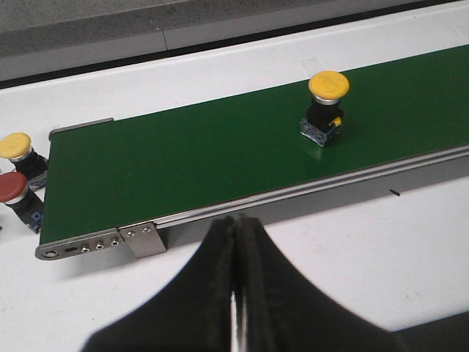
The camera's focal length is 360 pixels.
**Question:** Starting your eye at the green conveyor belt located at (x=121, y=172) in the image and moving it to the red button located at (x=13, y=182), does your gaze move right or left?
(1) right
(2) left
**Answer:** 2

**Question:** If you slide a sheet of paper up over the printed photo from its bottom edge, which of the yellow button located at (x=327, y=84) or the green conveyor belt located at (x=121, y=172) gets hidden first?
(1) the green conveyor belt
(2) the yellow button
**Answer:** 1

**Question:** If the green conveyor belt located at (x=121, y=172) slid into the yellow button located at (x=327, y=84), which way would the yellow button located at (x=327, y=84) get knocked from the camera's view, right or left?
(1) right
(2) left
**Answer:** 1

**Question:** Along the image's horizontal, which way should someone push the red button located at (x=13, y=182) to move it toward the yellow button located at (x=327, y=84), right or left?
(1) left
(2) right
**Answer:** 2

